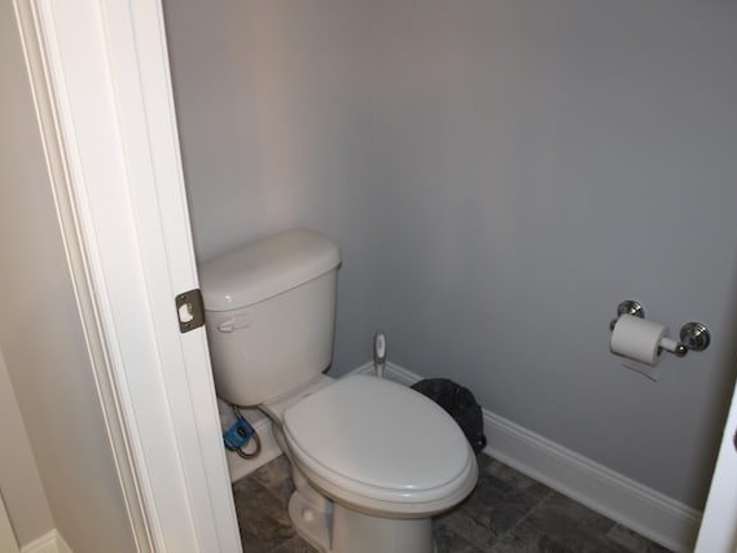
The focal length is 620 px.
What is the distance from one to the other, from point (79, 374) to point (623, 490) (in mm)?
1476

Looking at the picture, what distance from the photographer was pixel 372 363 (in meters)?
2.36

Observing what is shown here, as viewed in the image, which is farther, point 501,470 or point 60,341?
point 501,470

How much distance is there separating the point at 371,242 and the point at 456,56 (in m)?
0.70

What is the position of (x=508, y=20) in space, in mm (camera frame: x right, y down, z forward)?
(367, -672, 1613)

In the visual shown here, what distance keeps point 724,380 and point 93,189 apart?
1420 mm

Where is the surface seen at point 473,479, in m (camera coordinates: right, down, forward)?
(0.25, 0.48, 1.46)

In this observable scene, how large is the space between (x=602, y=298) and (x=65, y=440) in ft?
4.34

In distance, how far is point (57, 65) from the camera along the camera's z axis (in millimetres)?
704

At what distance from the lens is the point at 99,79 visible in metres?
0.73

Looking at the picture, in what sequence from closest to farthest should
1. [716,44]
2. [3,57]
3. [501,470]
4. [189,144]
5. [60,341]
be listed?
1. [3,57]
2. [60,341]
3. [716,44]
4. [189,144]
5. [501,470]

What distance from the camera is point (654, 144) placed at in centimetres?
143

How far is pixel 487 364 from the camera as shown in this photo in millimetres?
1997

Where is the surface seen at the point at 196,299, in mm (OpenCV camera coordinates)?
(-248, 34, 897)

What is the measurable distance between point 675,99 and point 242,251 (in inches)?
44.9

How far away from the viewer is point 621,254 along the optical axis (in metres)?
1.57

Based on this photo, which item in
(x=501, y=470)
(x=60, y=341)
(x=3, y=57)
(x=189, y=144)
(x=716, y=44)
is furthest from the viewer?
(x=501, y=470)

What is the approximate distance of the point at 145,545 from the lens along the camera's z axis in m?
1.04

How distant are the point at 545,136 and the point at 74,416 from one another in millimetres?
1281

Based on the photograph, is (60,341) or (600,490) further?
(600,490)

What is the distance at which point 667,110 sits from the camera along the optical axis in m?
1.39

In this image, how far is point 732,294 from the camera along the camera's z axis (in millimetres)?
1399

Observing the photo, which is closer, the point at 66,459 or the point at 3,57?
the point at 3,57
